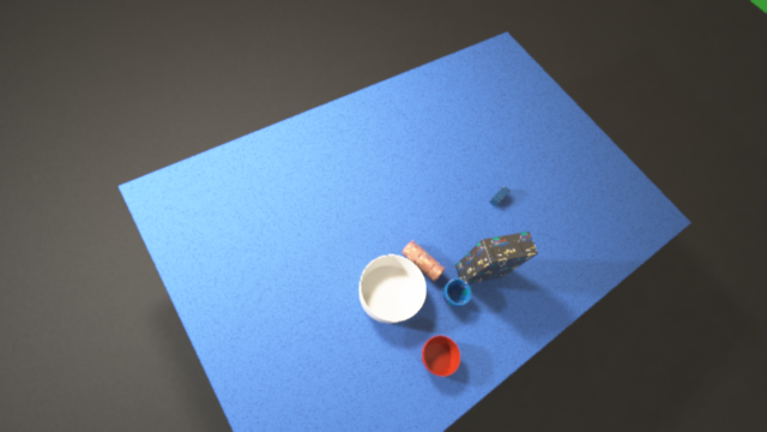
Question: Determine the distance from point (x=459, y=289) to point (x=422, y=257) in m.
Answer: 0.155

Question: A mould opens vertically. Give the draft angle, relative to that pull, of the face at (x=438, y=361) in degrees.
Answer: 90

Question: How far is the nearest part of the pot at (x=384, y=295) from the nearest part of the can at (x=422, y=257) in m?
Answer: 0.029

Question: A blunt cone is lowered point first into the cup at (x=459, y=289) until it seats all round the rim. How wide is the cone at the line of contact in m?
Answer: 0.071

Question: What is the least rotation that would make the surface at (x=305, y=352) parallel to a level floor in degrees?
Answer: 0

